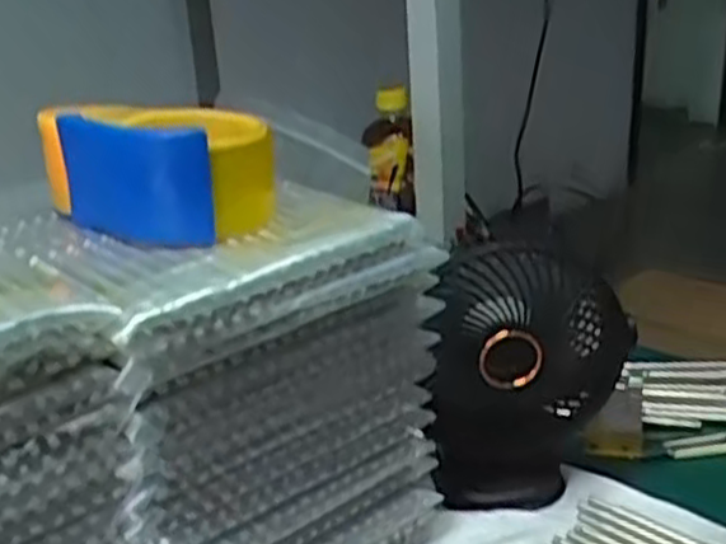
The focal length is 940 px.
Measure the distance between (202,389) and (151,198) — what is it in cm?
11.5

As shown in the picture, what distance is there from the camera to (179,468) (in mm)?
462

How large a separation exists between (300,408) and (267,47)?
72.8cm

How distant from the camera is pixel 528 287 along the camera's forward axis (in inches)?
23.12

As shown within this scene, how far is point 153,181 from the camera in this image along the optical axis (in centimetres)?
50.4

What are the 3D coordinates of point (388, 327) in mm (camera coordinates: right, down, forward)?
(14, 31, 526)

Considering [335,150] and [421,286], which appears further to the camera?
[335,150]

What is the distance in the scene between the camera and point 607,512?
23.73 inches

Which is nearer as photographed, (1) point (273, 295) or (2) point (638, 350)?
(1) point (273, 295)

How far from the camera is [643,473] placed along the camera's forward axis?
651mm

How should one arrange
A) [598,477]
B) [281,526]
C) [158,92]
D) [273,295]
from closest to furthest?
1. [273,295]
2. [281,526]
3. [598,477]
4. [158,92]

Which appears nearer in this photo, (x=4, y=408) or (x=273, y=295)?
(x=4, y=408)

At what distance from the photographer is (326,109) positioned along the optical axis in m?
1.10

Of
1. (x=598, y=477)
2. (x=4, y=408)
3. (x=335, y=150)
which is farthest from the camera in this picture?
(x=335, y=150)

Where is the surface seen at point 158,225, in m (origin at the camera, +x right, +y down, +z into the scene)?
(-0.110, -0.025, 0.513)

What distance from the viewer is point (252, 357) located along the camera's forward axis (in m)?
0.47

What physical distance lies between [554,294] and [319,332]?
18.7cm

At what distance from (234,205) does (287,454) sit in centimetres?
13.6

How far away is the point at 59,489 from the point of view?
439 mm

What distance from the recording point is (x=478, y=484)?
2.036 ft

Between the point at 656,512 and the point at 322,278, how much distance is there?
0.28 m

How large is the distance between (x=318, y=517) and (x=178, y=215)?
184 millimetres

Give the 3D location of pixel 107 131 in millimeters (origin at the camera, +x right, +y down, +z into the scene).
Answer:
(-137, -75, 511)
